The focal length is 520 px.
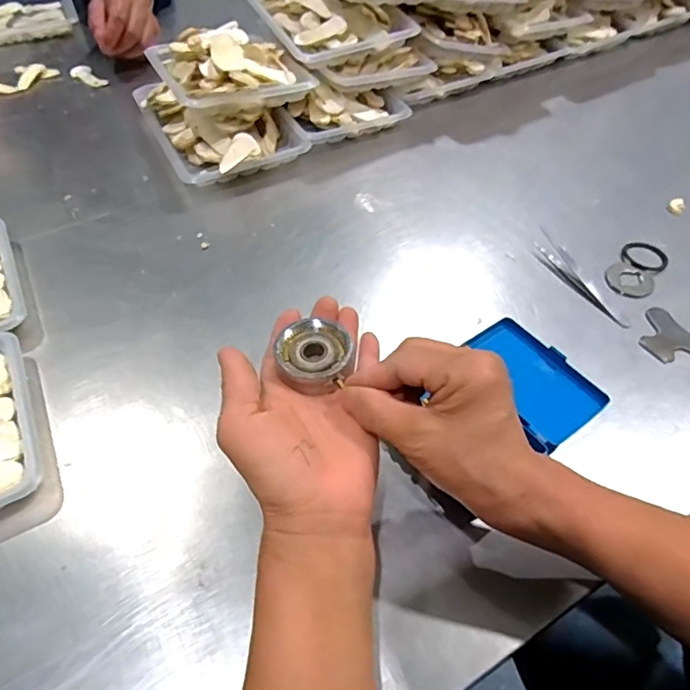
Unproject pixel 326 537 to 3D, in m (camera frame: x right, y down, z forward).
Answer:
(-0.009, 0.096, 0.261)

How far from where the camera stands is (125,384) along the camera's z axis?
409mm

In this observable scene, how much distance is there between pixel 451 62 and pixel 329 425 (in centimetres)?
57.3

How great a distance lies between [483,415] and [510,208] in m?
0.37

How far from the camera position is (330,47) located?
564mm

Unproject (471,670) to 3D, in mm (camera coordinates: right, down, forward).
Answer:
(72, 186, 300)

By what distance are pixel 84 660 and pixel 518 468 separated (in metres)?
0.27

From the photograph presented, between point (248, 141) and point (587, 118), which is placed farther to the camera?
point (587, 118)

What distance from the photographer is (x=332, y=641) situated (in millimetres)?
245

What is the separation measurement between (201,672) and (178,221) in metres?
0.40

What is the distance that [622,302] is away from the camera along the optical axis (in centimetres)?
47.2

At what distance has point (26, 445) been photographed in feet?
1.18

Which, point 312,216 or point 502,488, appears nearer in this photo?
point 502,488

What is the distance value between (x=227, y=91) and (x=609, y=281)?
41.0cm

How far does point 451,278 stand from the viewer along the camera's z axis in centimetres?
49.2

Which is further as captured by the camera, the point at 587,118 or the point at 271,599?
the point at 587,118

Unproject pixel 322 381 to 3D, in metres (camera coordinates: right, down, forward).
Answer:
(-0.013, 0.022, 0.316)

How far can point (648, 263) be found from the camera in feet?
1.64

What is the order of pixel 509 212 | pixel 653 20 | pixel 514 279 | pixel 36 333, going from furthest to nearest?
pixel 653 20
pixel 509 212
pixel 514 279
pixel 36 333

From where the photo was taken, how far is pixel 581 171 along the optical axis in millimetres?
625

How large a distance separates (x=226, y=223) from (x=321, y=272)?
0.12m

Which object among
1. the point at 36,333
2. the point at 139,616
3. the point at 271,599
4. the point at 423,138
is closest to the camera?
the point at 271,599

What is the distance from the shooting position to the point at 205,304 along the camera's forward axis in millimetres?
462
